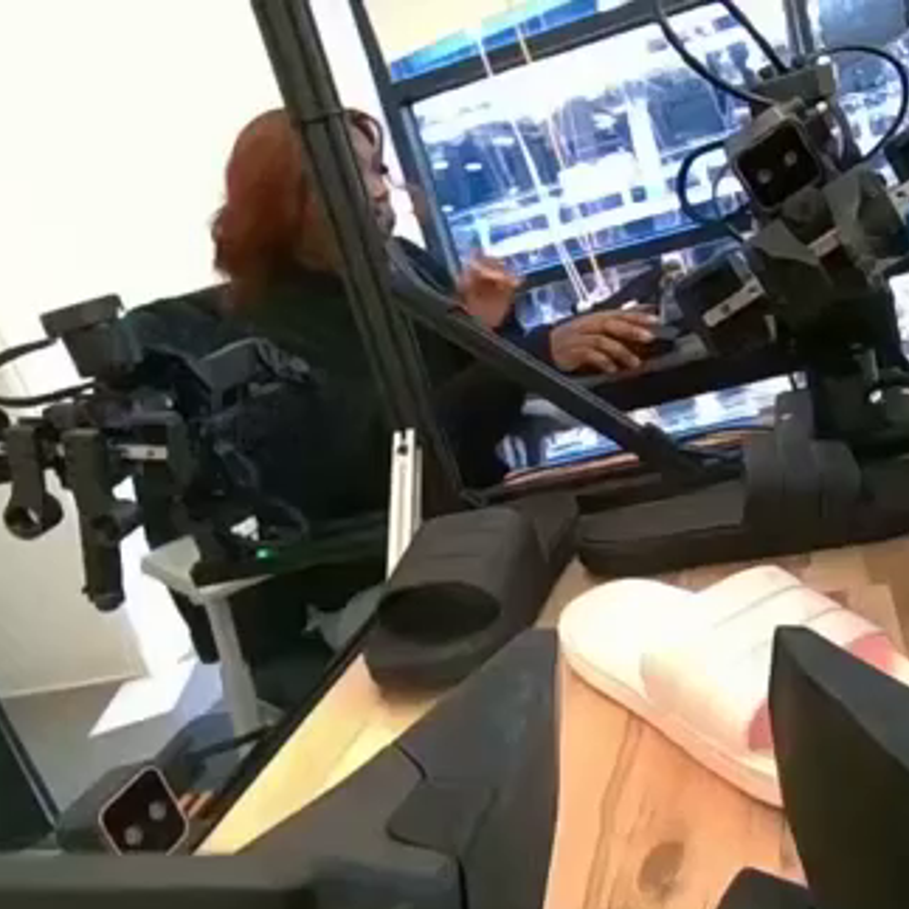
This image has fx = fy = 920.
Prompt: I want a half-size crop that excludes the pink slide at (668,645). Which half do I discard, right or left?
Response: right

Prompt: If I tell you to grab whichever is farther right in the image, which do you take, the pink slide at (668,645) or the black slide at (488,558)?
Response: the pink slide

